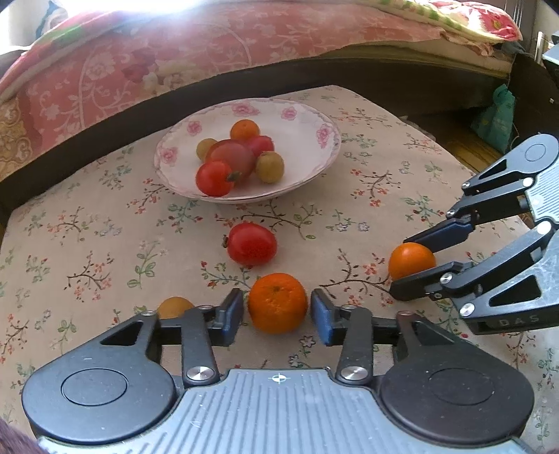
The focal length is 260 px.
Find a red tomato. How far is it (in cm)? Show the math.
Location: (251, 244)
Endpoints: (226, 244), (276, 244)
Size in the image = 276 - 226 = 50 px
True size ≈ 3.5 cm
Depth = focal length * true size / size in the image = 260 * 3.5 / 50 = 18.2 cm
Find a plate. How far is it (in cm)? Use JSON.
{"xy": [305, 137], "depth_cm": 26.9}
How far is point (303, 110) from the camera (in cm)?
27.7
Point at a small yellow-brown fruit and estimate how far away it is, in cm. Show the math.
Location: (270, 167)
Endpoints: (269, 151), (269, 183)
Size in the image = 183 - 151 = 32 px
True size ≈ 2.8 cm
Depth = focal length * true size / size in the image = 260 * 2.8 / 32 = 22.8 cm
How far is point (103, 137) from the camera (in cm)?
27.9
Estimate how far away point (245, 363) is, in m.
0.145
